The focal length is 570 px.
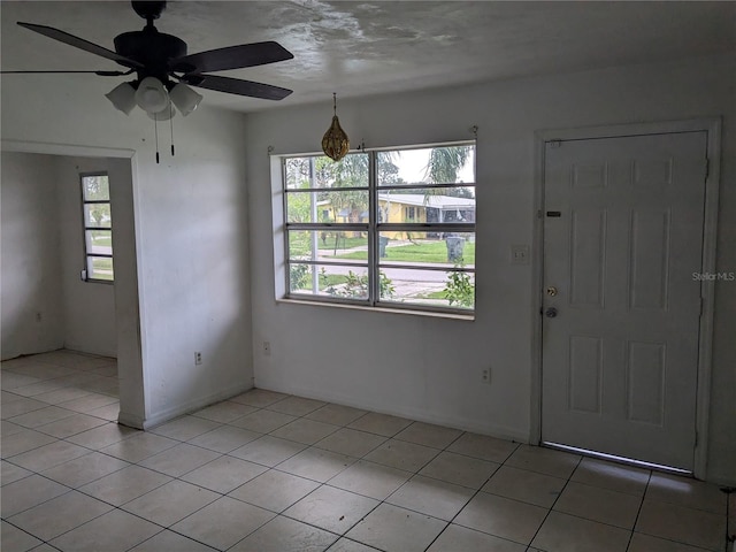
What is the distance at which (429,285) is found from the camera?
167 inches

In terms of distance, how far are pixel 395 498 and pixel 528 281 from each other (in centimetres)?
162

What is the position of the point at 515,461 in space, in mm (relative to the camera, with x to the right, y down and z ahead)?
(927, 1165, 3553)

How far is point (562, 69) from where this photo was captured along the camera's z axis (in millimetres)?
3402

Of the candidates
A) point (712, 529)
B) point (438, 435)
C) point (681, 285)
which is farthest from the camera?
point (438, 435)

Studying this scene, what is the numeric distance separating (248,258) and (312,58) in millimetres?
2265

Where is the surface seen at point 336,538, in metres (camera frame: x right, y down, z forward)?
(-0.15, 1.27, 2.73)

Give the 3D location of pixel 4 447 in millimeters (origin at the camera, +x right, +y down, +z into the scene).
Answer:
(-2445, 1155, 3805)

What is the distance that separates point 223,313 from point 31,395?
73.3 inches

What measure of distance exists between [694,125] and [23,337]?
6.55 metres

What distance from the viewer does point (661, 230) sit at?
3.30 meters

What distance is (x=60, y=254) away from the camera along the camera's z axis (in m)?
6.44

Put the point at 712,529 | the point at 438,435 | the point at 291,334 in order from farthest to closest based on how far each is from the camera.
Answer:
1. the point at 291,334
2. the point at 438,435
3. the point at 712,529

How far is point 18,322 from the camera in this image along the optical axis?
6160mm

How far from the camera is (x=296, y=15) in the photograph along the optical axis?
2.42m

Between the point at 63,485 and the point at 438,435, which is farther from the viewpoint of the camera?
the point at 438,435

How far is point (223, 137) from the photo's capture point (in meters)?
4.67

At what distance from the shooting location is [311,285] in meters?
4.86

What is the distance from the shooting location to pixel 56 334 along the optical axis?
6492 mm

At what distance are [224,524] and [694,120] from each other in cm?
333

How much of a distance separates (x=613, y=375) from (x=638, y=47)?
6.24 feet

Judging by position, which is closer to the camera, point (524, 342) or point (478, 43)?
point (478, 43)

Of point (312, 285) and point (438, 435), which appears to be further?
point (312, 285)
